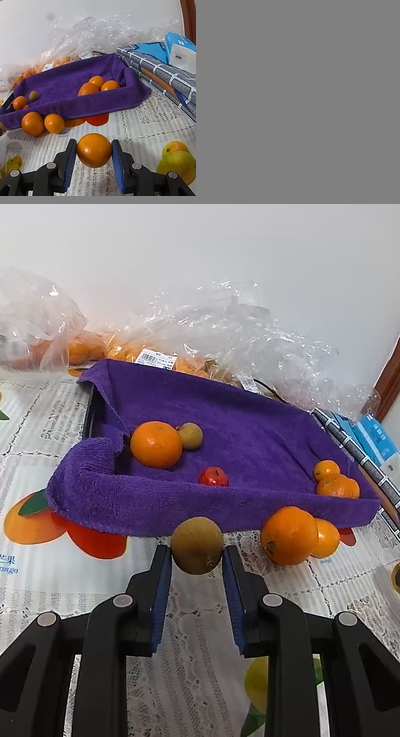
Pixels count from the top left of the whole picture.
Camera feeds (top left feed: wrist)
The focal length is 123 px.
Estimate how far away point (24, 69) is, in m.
0.460
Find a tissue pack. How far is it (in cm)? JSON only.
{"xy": [184, 53], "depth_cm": 19.0}
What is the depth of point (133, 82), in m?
0.192
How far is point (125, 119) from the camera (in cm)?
18.7
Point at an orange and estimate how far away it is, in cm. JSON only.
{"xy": [94, 150], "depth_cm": 10.4}
